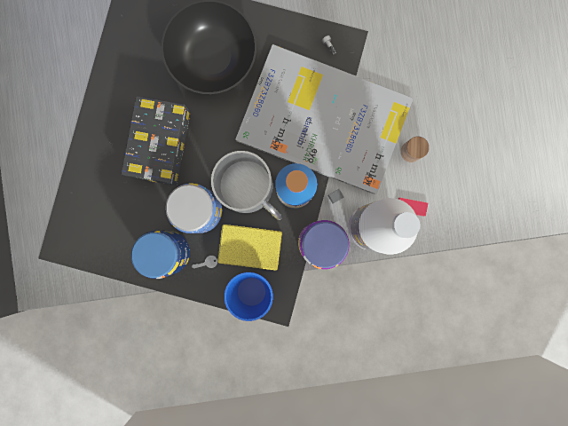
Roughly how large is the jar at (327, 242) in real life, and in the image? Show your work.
Actual size ~ 6.8 cm
Opposite edges: (302, 255), (346, 233)
Size in pixels = sqrt((346 - 302)**2 + (255 - 233)**2) = 49 px
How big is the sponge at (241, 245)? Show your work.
Actual size ~ 9.3 cm
Opposite edges: (220, 243), (278, 250)
Size in pixels = sqrt((278 - 220)**2 + (250 - 243)**2) = 58 px
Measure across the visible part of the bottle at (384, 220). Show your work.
Actual size ~ 7.2 cm
Opposite edges: (378, 251), (390, 198)
Size in pixels = sqrt((390 - 378)**2 + (251 - 198)**2) = 54 px
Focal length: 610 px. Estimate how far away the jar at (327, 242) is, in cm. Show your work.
Depth = focal length * actual size / size in pixels = 610 * 6.8 / 49 = 84.7 cm
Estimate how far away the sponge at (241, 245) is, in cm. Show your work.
Depth = focal length * actual size / size in pixels = 610 * 9.3 / 58 = 97.8 cm
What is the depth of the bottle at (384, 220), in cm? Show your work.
Depth = focal length * actual size / size in pixels = 610 * 7.2 / 54 = 81.3 cm
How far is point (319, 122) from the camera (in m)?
0.996
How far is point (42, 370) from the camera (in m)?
1.643
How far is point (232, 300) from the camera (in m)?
0.954
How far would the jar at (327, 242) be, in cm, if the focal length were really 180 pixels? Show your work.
Depth = focal length * actual size / size in pixels = 180 * 6.8 / 49 = 25.0 cm
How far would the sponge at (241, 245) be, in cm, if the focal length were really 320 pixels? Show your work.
Depth = focal length * actual size / size in pixels = 320 * 9.3 / 58 = 51.3 cm
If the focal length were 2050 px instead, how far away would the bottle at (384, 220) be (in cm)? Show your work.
Depth = focal length * actual size / size in pixels = 2050 * 7.2 / 54 = 273.3 cm
